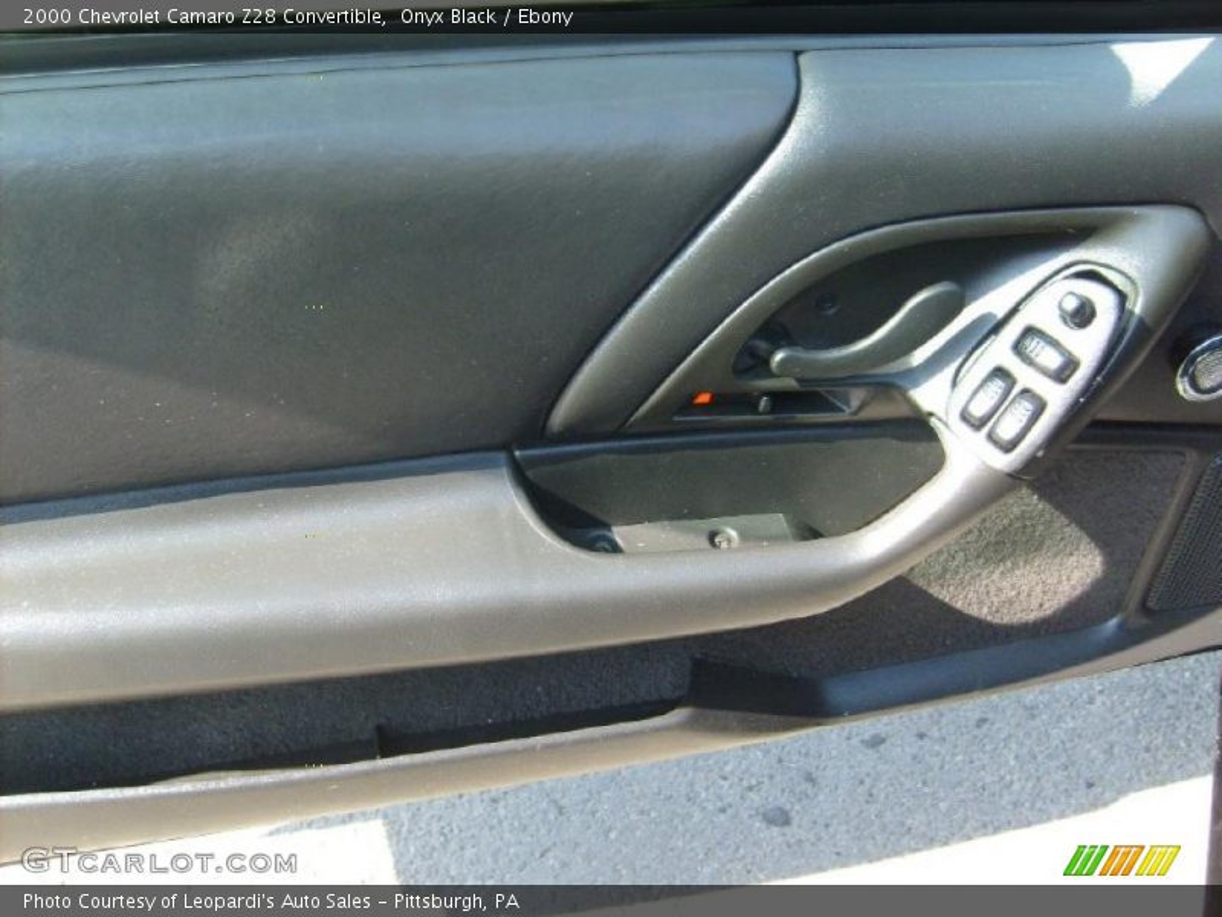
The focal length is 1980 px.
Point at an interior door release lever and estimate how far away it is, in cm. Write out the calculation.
Pixel: (880, 341)
Opposite edges: (776, 375), (964, 300)
Size in pixels = sqrt((964 - 776)^2 + (375 - 300)^2) = 202 px
Physical size ≈ 11.0 cm
Depth = focal length * physical size / size in pixels = 1980 * 11.0 / 202 = 107.8 cm
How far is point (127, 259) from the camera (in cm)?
99.6
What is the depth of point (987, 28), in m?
1.07
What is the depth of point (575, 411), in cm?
108.3
